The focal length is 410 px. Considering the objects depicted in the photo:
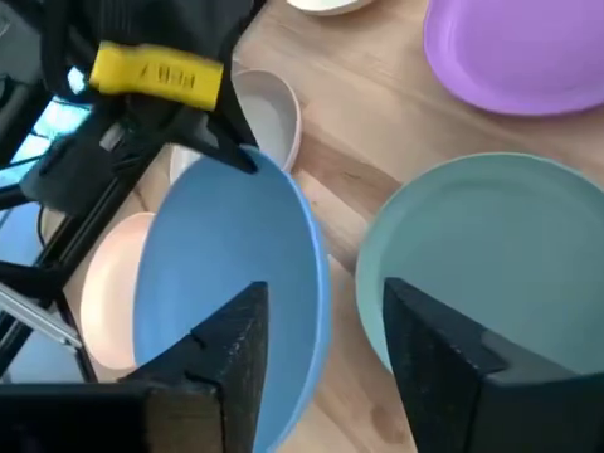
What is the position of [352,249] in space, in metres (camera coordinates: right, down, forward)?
(0.045, 0.021, 0.366)

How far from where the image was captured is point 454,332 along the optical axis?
75mm

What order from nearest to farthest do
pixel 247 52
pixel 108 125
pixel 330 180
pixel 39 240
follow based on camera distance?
pixel 108 125, pixel 330 180, pixel 247 52, pixel 39 240

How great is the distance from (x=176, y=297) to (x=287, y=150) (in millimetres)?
202

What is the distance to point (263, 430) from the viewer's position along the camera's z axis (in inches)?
8.53

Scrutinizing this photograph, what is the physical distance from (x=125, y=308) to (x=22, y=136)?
0.500m

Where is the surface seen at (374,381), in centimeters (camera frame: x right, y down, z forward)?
(5.7, 12.3, 32.4)

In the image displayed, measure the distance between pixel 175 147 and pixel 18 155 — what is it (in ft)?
1.604

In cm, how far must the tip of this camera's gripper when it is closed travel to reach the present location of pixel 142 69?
14.2

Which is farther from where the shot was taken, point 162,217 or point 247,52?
point 247,52

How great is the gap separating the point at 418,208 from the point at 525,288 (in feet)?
0.324

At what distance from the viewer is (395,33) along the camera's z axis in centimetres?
40.8

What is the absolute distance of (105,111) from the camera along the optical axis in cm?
19.2

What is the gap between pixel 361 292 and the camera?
334mm

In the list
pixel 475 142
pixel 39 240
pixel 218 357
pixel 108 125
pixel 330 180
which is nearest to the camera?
pixel 218 357

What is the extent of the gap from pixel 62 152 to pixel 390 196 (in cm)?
24.2

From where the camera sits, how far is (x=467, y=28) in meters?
0.367

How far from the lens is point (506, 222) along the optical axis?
12.04 inches

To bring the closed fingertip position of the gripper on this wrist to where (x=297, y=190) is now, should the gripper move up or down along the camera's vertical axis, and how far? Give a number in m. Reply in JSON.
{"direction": "up", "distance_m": 0.038}

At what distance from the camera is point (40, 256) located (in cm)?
60.4

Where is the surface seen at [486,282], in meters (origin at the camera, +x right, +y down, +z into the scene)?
(0.134, 0.041, 0.302)

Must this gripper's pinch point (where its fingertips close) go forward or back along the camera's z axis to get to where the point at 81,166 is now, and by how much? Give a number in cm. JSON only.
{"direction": "forward", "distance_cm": 7.0}

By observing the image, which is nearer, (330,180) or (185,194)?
(185,194)

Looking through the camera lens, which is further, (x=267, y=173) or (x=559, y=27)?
(x=559, y=27)

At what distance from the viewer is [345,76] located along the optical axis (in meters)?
0.426

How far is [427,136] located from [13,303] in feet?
1.788

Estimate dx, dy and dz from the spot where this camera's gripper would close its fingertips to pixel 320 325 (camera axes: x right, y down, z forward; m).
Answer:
(0.002, 0.030, 0.094)
